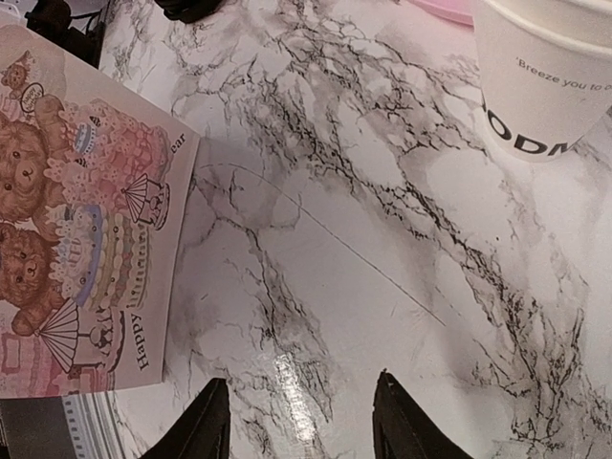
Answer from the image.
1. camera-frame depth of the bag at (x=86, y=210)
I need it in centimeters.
17.4 cm
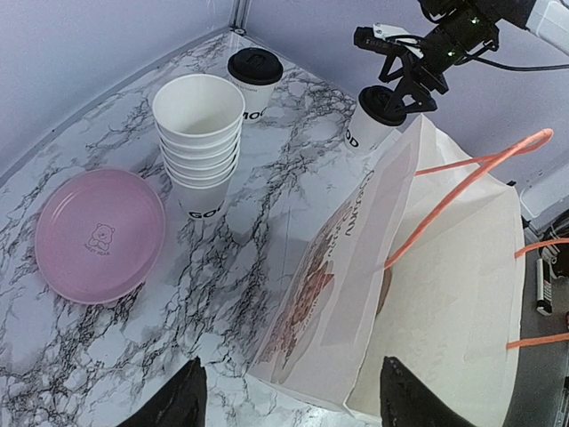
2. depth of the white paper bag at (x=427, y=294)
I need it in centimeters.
27.2 cm
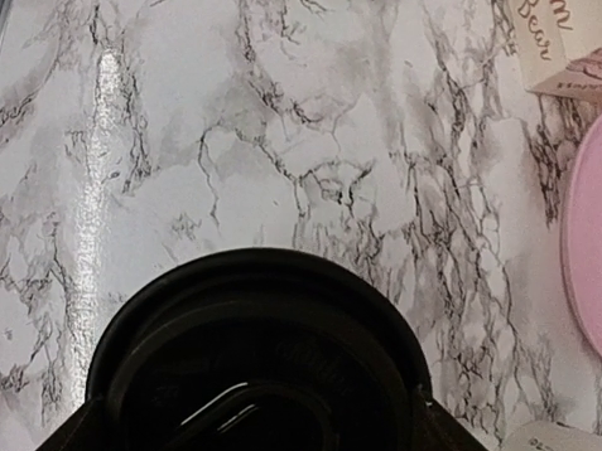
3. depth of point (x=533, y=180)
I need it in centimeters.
26.6 cm
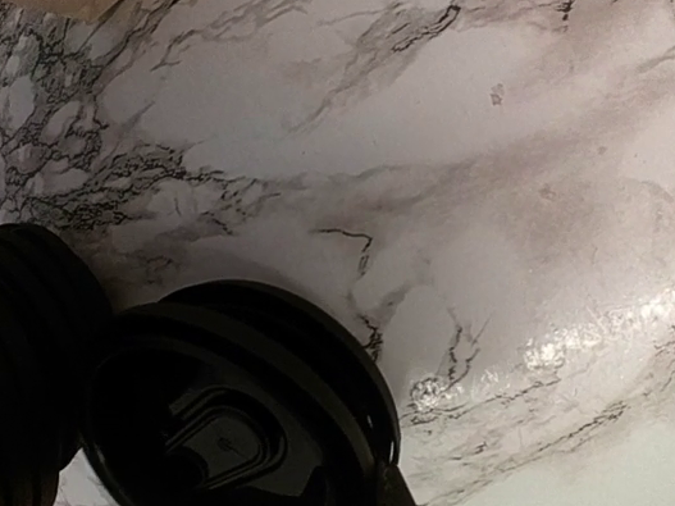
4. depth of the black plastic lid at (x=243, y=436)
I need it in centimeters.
10.2 cm
